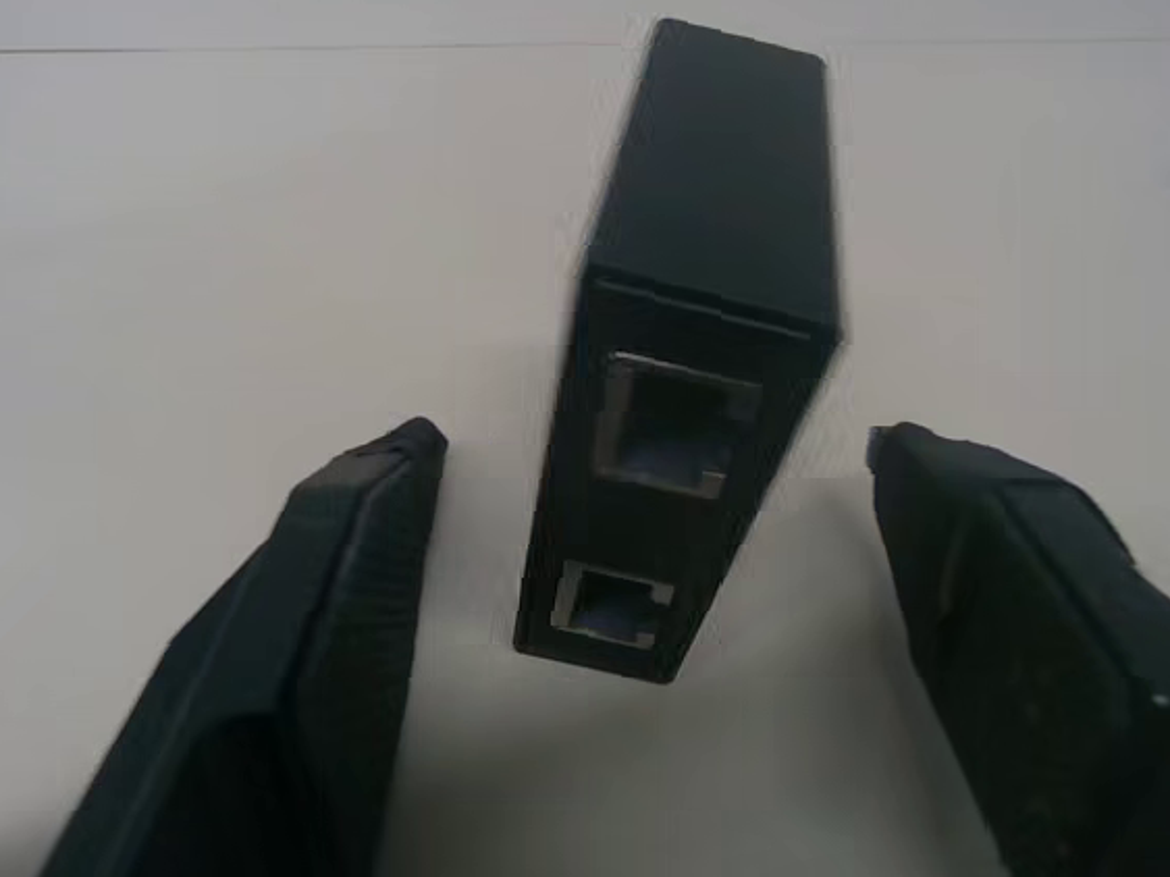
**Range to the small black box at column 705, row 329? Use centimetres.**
6 cm

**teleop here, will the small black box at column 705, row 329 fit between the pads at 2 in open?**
Yep

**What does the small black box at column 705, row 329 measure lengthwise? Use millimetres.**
72 mm

